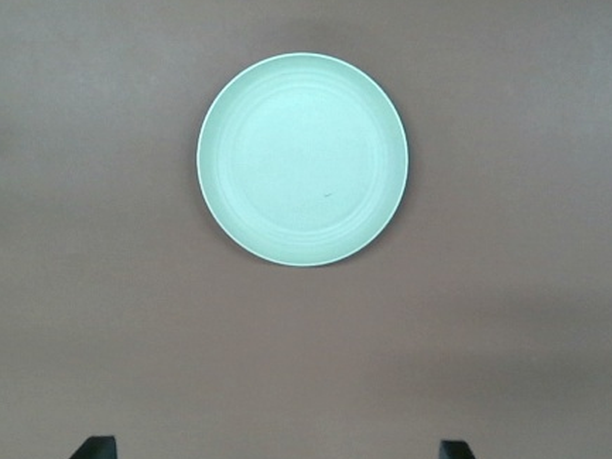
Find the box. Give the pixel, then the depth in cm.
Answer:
Not in view.
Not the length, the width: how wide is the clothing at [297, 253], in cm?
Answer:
Can't see any clothing.
